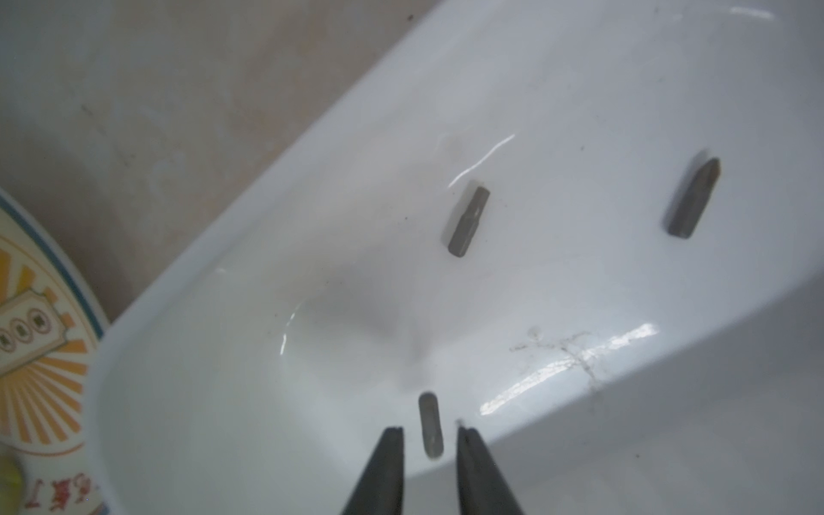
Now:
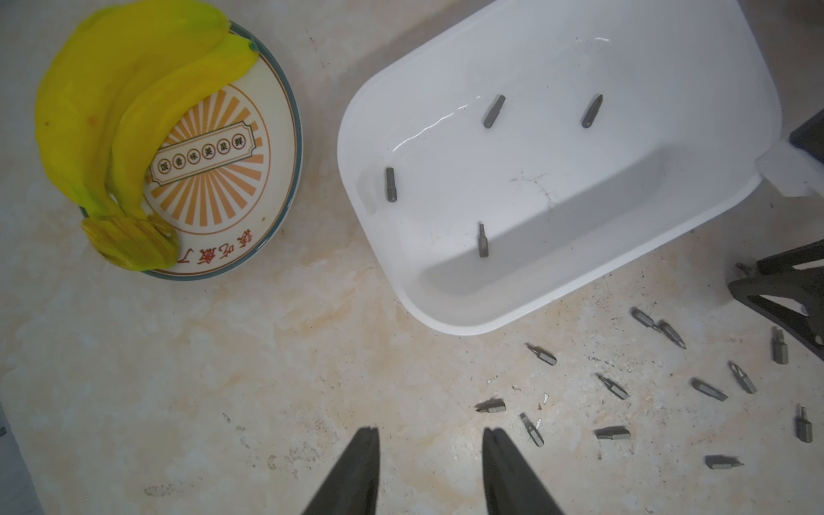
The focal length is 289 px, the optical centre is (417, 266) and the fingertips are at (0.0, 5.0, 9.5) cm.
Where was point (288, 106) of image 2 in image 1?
[65, 281]
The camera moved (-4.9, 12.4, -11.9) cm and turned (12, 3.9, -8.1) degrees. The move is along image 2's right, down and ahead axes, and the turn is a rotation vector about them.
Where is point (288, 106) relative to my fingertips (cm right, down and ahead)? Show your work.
Match in image 1: (65, 281)
Lens distortion: small
Corrected for the turn = (65, 281) rotated by (-12, -3.9, 8.1) degrees = (3, 290)
Disparity in x = 3 - 288 = -285 px
Pixels from centre = 3 - 417 = -414 px
Depth = (focal length * move right - pixels from centre * move ahead) / disparity = (289 * (-4.9) - (-414) * (-11.9)) / (-285) = (-1416.1 - 4926.6) / (-285) = -6342.7 / (-285) = 22.3 cm
Right of the camera ~ -10.1 cm
Down from the camera ~ -11.6 cm
From the fingertips = (right, down, depth) - fingertips = (-10.1, -11.6, 22.3) - (0.0, 5.0, 9.5) = (-10.1, -16.6, 12.8) cm
Between the fingers? no
